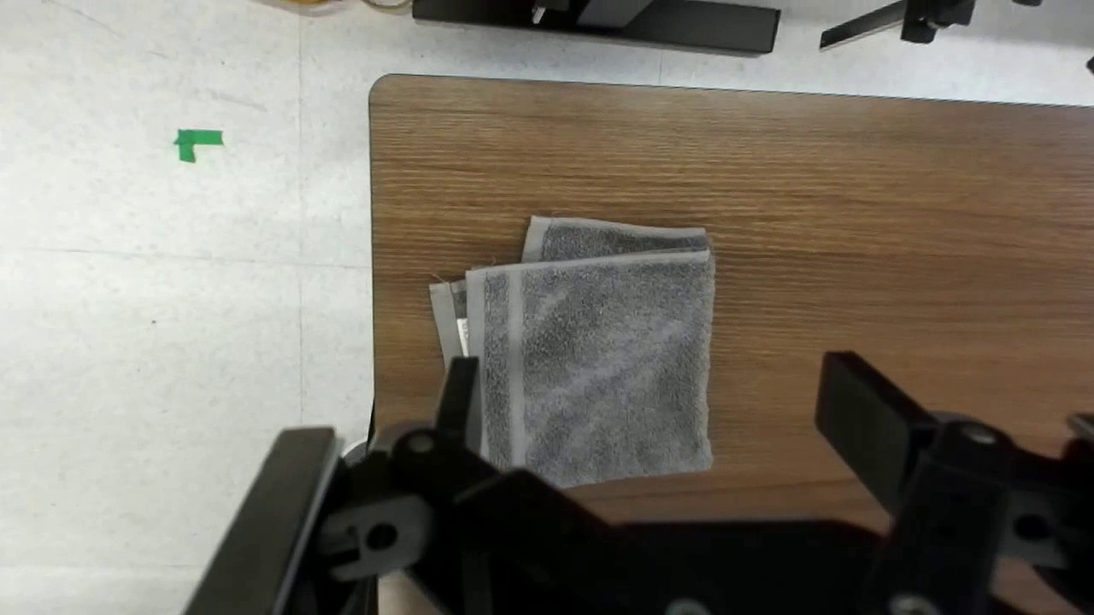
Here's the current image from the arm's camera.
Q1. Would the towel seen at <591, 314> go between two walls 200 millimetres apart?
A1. yep

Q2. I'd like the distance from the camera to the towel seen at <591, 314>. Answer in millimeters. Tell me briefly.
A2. Close to 411 millimetres.

